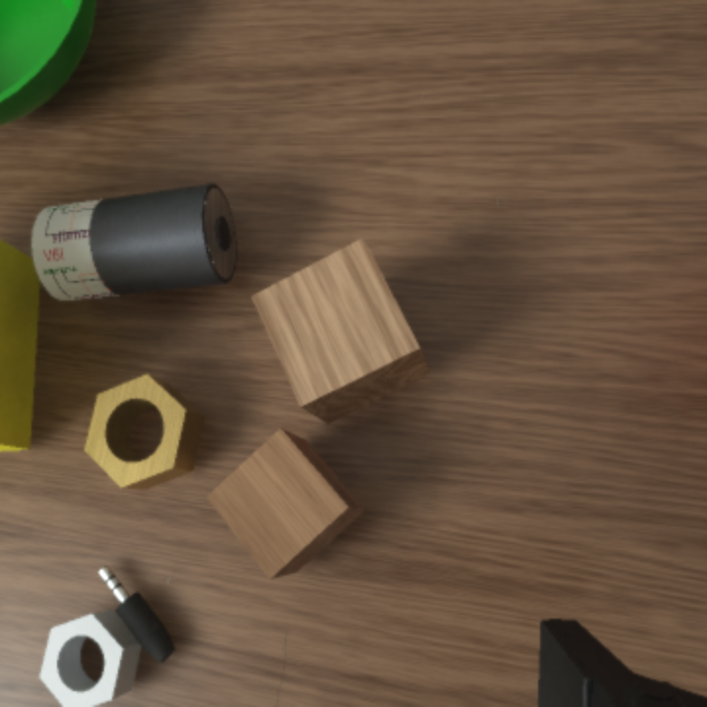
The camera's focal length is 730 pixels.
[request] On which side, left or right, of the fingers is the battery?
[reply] Left.
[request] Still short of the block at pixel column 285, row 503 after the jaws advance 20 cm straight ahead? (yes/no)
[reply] No.
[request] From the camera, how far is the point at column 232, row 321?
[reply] 25.1 cm.
